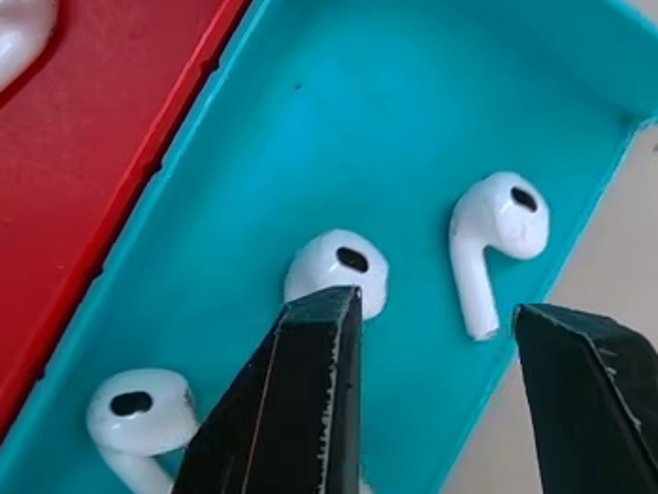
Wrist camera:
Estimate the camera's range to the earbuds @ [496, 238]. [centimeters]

approx. 15.0 cm

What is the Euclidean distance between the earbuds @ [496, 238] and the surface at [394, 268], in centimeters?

approx. 2.3 cm

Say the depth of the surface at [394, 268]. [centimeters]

approx. 15.8 cm

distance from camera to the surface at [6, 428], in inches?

approx. 4.5 in

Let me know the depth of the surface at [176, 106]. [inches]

approx. 4.8 in

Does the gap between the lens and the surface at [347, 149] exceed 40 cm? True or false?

false

